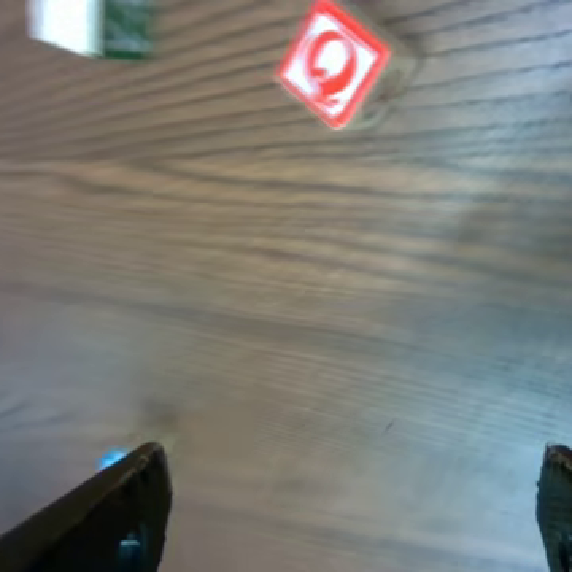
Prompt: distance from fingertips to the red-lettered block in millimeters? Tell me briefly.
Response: The red-lettered block lies roughly 119 mm from the fingertips.

